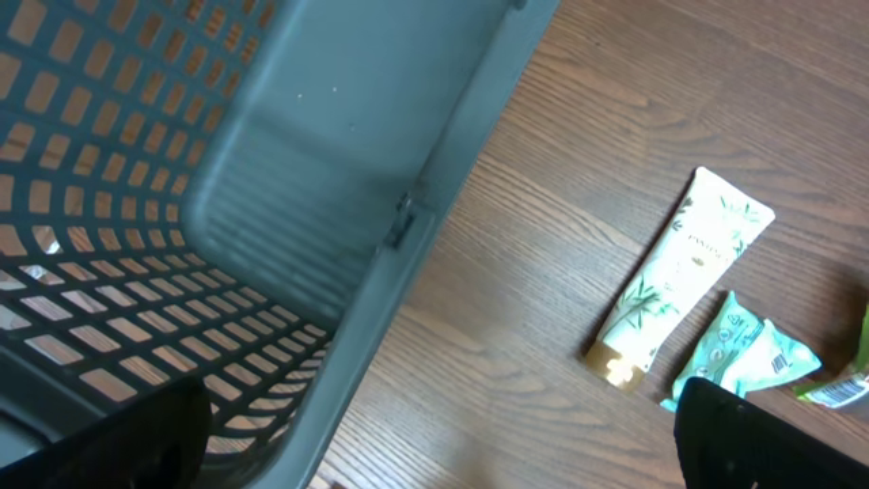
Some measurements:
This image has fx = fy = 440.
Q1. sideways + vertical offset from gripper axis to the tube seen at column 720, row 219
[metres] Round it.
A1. right 0.25m, down 0.08m

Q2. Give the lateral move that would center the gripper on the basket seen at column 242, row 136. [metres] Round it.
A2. left 0.19m

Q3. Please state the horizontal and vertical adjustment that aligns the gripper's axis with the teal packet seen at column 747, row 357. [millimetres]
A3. right 255mm, down 168mm

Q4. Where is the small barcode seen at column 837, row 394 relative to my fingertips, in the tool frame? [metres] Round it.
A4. right 0.32m, down 0.19m, forward 0.19m

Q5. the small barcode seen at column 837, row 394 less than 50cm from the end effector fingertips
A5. yes

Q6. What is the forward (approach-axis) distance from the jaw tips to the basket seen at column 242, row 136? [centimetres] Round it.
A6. 37cm

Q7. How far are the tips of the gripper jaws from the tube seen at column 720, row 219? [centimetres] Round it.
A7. 39cm

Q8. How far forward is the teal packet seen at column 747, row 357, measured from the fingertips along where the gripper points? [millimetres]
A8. 212mm

